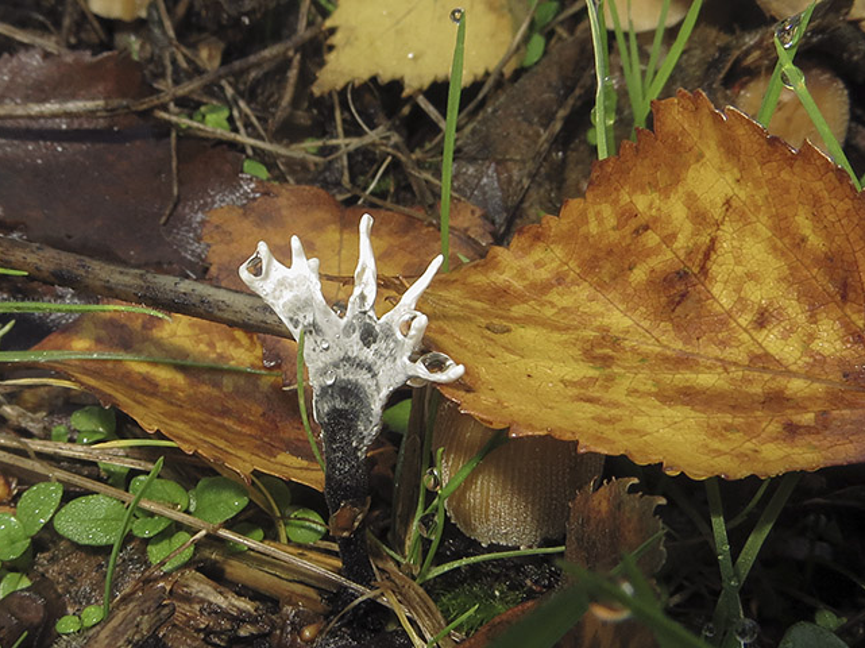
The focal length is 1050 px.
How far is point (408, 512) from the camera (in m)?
0.125
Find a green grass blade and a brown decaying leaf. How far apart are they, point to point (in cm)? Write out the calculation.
Green grass blade: at (103, 358), depth ≈ 12.5 cm
Brown decaying leaf: at (247, 398), depth ≈ 12.9 cm
Gap in the image plane ≈ 1.7 cm
Depth gap = 12.9 - 12.5 = 0.4 cm
Distance = sqrt(gap in the image plane^2 + depth gap^2) = sqrt(1.7^2 + 0.4^2) = 1.7 cm
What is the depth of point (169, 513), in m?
0.126
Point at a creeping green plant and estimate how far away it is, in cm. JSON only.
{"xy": [2, 551], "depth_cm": 12.5}
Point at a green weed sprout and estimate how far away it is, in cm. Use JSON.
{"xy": [451, 132], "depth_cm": 11.9}
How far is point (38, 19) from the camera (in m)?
0.175
